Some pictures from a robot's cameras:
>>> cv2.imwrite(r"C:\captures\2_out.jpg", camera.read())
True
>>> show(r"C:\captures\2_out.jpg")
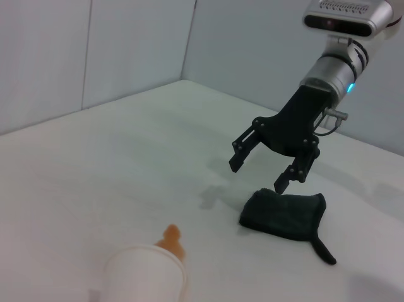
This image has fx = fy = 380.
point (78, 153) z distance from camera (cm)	57.2
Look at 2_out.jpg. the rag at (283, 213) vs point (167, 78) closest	rag at (283, 213)
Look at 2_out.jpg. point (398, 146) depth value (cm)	88.6
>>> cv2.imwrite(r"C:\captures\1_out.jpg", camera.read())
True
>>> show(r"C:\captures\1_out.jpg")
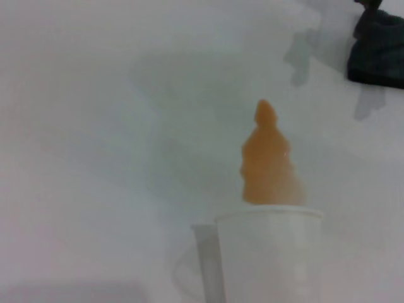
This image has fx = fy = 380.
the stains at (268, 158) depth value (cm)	33.0
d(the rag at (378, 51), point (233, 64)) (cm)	14.3
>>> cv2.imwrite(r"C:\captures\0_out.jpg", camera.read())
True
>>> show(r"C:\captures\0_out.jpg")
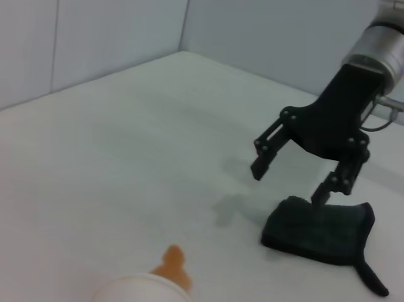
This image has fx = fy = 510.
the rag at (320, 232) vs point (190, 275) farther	rag at (320, 232)
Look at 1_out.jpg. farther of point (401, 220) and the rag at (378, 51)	rag at (378, 51)
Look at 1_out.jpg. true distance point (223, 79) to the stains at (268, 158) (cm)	9.1
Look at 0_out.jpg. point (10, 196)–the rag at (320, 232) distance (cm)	31.0
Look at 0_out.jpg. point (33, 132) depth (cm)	60.6
